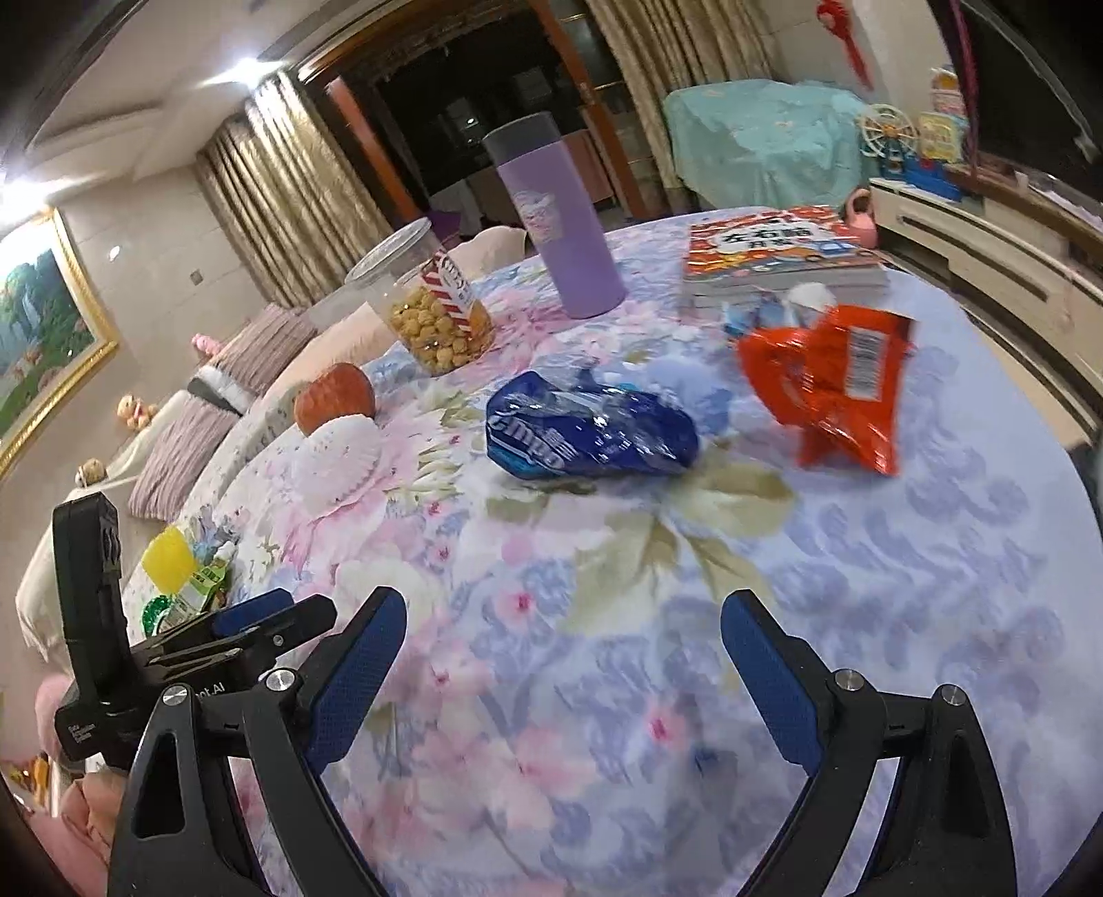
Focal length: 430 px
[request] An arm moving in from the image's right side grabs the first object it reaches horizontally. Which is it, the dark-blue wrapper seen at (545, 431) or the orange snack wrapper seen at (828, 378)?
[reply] The orange snack wrapper.
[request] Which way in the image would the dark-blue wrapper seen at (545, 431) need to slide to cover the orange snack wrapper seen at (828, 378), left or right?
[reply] Right.
